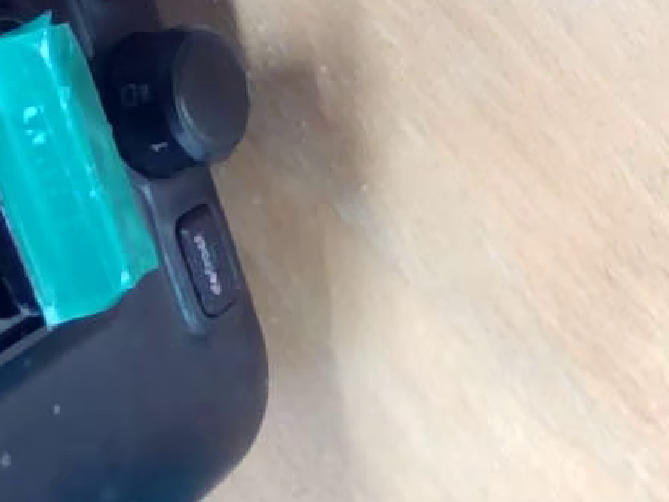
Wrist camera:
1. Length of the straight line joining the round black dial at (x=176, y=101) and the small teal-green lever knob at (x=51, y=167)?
approximately 0.052 m
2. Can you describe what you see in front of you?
I see part of a black appliance, which looks like a toaster, on the left side of the view. It has a round dial, a button with a label, and a shiny teal-green piece that looks wrapped in tape. The rest of the view is a light brown, wood-like surface.
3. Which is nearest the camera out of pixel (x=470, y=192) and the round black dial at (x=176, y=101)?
the round black dial at (x=176, y=101)
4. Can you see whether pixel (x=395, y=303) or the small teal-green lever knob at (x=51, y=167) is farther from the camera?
pixel (x=395, y=303)
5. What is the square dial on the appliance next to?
The dial is round, not square; it's next to the teal-green piece.
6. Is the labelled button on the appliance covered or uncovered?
The button is uncovered, with its label exposed.
